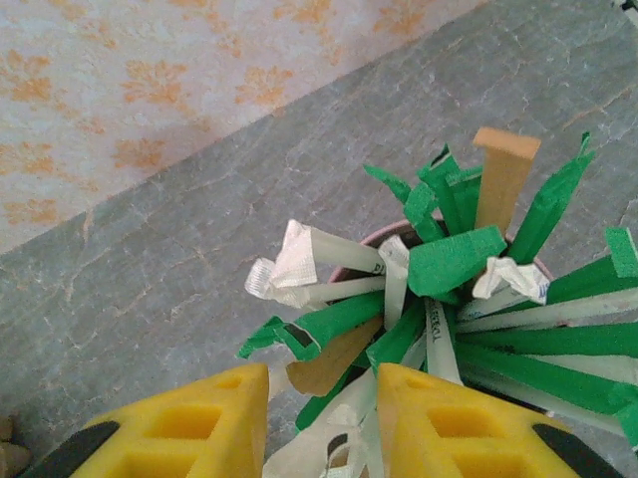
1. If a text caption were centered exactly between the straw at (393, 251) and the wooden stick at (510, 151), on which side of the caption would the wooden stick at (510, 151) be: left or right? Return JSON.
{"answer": "right"}
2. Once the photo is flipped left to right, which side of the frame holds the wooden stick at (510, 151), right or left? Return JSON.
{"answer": "left"}
